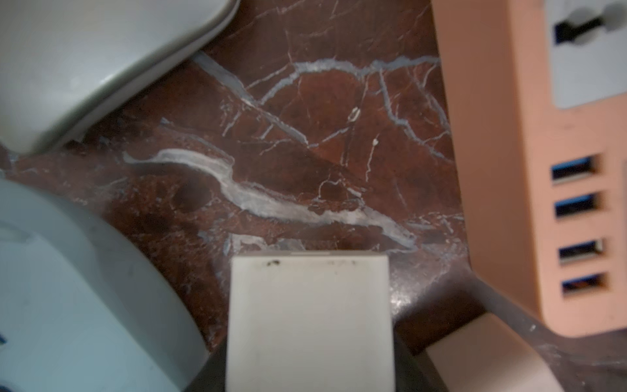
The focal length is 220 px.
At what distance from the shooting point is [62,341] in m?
0.065

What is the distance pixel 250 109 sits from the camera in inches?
3.45

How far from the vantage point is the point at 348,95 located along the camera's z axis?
3.35 inches

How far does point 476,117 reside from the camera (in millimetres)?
70

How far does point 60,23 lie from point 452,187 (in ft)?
0.453

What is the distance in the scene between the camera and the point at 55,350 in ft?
0.213

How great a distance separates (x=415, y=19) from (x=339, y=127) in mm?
44

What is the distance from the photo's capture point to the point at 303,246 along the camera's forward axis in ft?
0.313

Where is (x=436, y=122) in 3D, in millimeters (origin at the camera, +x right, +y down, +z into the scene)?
(48, -26, 85)

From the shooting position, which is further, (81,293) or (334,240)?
(334,240)

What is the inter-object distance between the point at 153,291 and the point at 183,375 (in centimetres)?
3.1

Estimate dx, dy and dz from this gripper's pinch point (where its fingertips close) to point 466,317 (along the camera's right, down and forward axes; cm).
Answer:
(6.8, 0.0, 0.1)

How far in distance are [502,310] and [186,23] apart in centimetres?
15.6

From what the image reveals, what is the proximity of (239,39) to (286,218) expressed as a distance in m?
0.067

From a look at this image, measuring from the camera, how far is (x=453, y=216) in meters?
0.090

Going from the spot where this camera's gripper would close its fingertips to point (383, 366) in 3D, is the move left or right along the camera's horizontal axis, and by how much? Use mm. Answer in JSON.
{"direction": "right", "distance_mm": 19}

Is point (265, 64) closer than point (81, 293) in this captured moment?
No

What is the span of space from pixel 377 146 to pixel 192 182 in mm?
78

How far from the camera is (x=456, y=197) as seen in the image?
0.293 ft

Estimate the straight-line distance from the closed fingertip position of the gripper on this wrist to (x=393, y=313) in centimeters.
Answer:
3.7

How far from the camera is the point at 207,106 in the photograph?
0.289 ft

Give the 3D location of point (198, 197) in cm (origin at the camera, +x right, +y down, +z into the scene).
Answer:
(-4.8, 0.1, 9.4)

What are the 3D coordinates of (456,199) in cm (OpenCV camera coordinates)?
(5.9, 0.2, 8.9)
